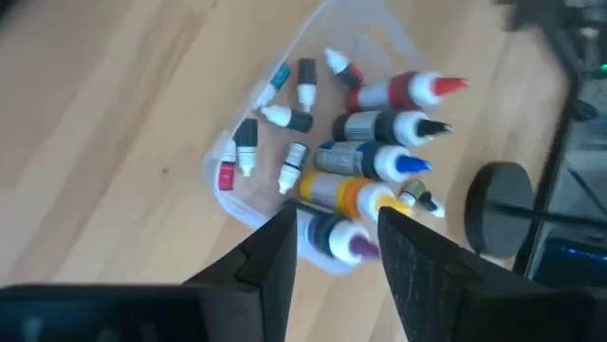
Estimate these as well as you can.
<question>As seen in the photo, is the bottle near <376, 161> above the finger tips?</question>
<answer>yes</answer>
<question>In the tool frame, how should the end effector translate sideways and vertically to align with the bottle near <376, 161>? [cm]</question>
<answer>4.7 cm to the right, 2.1 cm down</answer>
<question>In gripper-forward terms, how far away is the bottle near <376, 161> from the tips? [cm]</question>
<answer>about 13.4 cm</answer>
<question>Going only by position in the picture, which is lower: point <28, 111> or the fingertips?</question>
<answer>the fingertips</answer>
